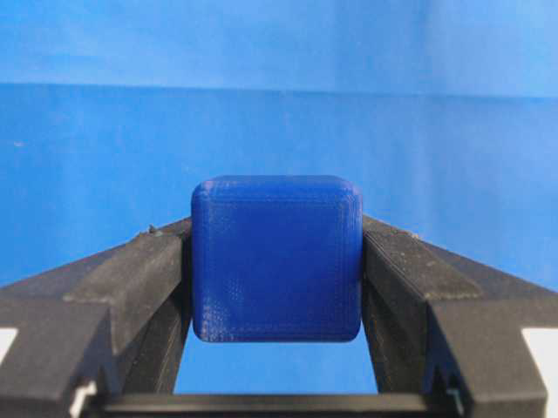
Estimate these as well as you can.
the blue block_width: 41 mm
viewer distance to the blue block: 132 mm
